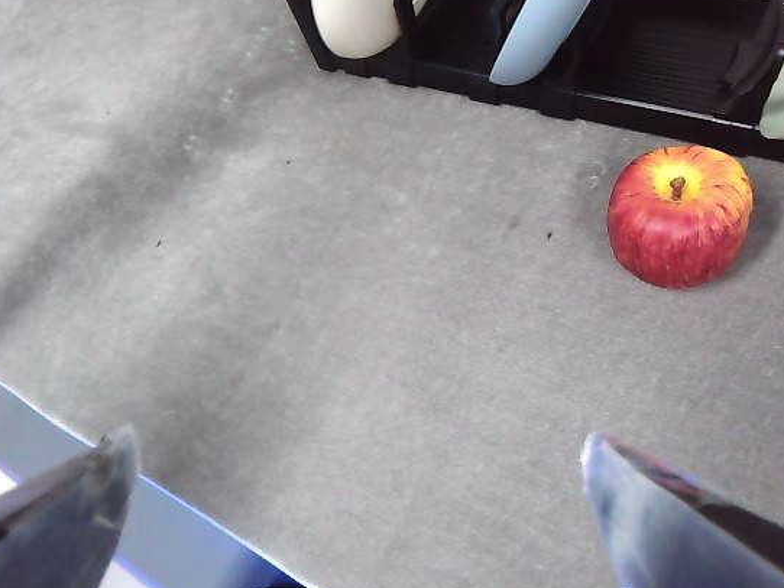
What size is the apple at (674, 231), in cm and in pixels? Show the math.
Actual size: about 7.5 cm
Endpoints: (661, 284), (696, 144)
Apparent size = sqrt((696 - 661)^2 + (284 - 144)^2) = 144 px
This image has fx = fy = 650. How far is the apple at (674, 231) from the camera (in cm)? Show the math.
Depth = focal length * actual size / apparent size = 650 * 7.5 / 144 = 33.9 cm
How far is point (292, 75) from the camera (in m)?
0.557
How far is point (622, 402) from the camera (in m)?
0.357
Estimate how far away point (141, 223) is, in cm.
53.5
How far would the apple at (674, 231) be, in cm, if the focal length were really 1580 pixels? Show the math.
Depth = focal length * actual size / apparent size = 1580 * 7.5 / 144 = 82.3 cm
